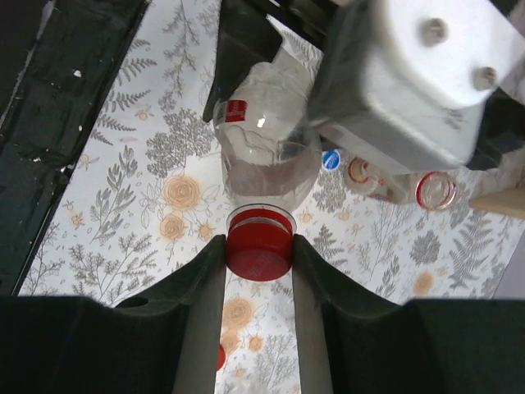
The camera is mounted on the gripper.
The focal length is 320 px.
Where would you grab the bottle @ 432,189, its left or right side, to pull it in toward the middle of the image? Left.
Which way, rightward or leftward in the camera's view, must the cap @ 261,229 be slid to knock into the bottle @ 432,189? Rightward.
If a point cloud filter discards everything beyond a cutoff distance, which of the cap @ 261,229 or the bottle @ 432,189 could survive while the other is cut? The cap.
